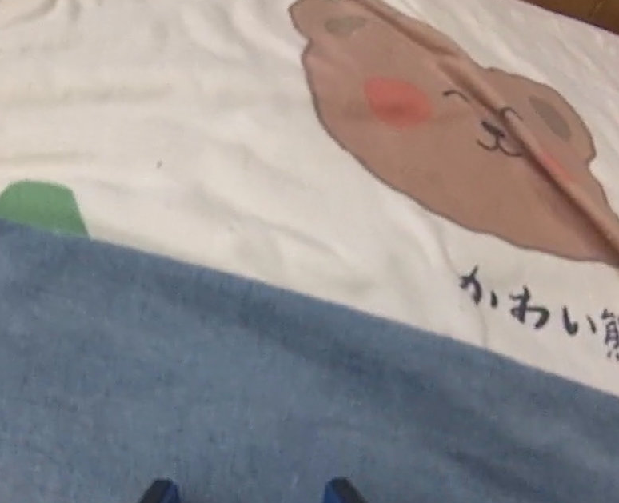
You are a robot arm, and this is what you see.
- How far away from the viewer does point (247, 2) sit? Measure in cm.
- 33.8 centimetres
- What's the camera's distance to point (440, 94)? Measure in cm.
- 32.2 centimetres
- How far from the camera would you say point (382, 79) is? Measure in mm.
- 318 millimetres
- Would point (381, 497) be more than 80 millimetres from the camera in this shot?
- Yep
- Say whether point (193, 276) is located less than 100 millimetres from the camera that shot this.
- Nope
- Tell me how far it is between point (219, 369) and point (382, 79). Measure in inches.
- 7.9 inches
